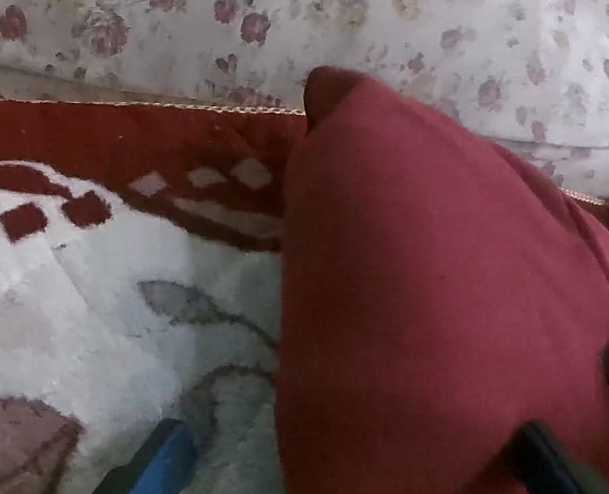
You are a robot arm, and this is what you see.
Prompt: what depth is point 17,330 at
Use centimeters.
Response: Maybe 11.5 cm.

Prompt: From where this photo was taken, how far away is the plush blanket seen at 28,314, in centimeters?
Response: The plush blanket seen at 28,314 sits about 12.0 cm away.

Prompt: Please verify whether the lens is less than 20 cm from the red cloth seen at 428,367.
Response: yes

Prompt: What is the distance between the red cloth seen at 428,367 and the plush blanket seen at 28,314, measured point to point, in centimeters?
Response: approx 13.3 cm

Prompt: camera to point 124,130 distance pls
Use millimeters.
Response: About 222 mm from the camera.

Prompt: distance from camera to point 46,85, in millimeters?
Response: Estimated at 227 mm.

